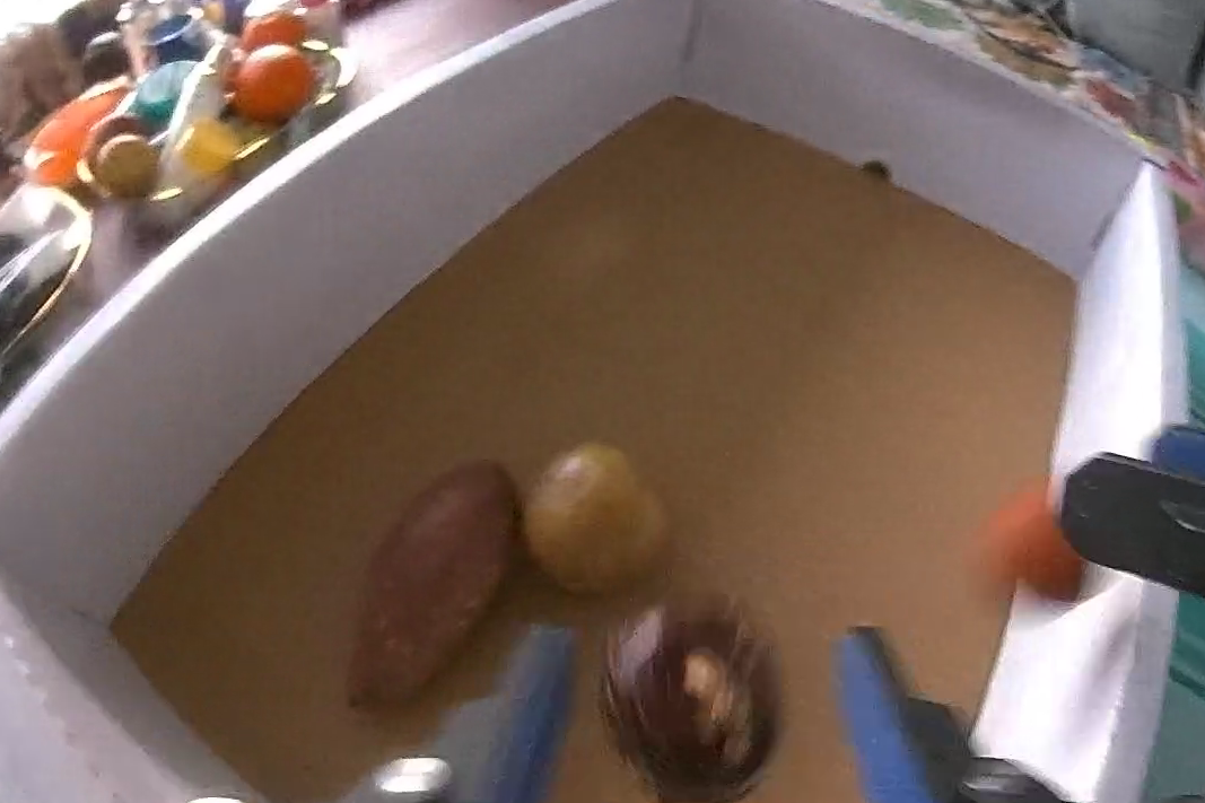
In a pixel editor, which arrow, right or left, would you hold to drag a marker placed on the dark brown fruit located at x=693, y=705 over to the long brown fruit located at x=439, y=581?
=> Left.
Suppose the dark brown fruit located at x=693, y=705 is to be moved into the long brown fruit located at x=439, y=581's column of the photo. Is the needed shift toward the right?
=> No.
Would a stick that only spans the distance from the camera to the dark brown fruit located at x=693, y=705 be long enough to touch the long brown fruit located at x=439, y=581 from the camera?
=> No.
